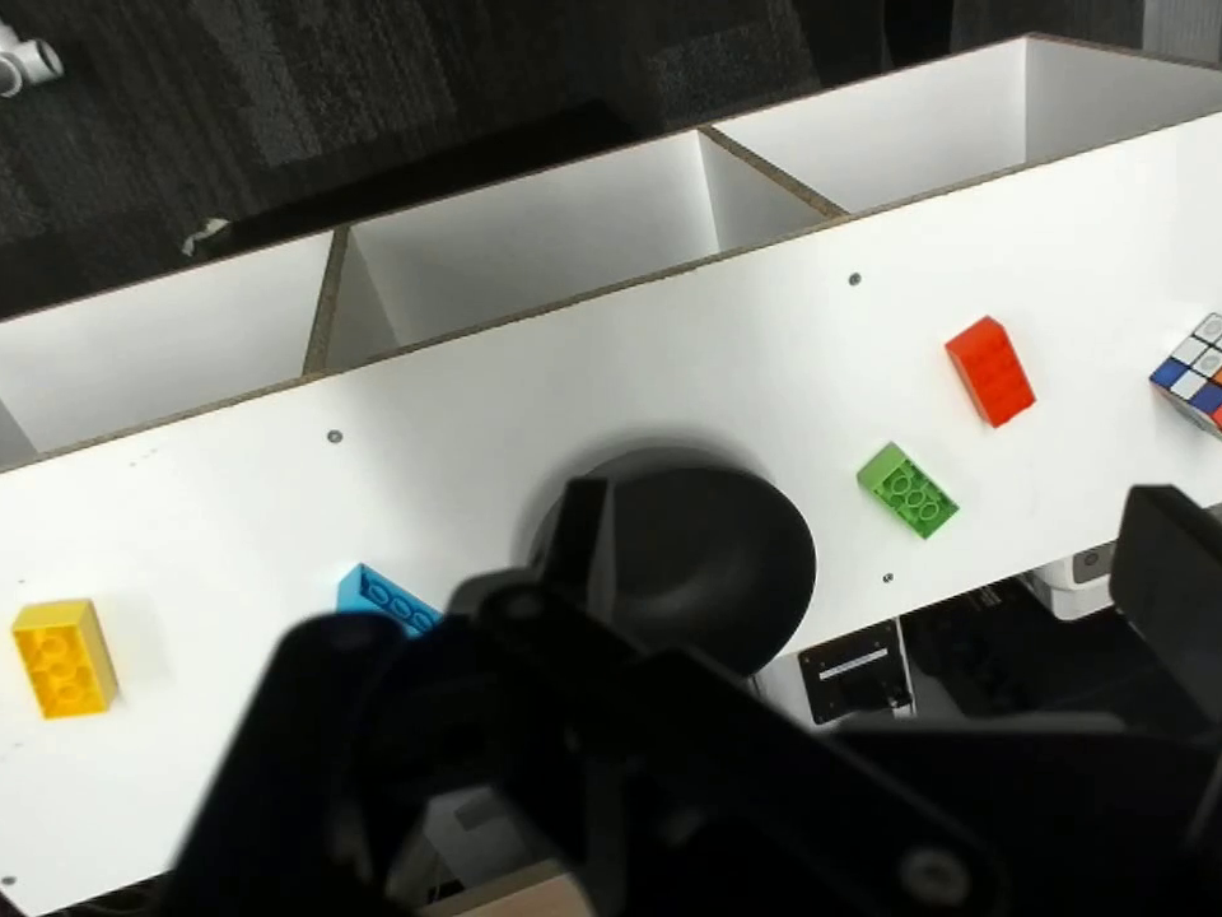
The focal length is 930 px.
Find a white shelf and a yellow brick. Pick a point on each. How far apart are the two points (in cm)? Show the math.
White shelf: pixel (635, 358), depth: about 52.1 cm
Yellow brick: pixel (64, 657), depth: about 49.0 cm
Gap across the image: about 33.8 cm
Depth gap = 52.1 - 49.0 = 3.1 cm
Straight-line distance = sqrt(gap across the image^2 + depth gap^2) = sqrt(33.8^2 + 3.1^2) = 33.9 cm
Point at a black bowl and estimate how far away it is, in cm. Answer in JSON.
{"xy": [756, 534], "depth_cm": 54.5}
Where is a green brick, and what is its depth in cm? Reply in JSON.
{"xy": [908, 492], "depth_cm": 62.1}
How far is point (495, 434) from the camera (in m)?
0.512
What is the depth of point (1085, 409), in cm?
63.9
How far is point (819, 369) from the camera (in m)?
0.560
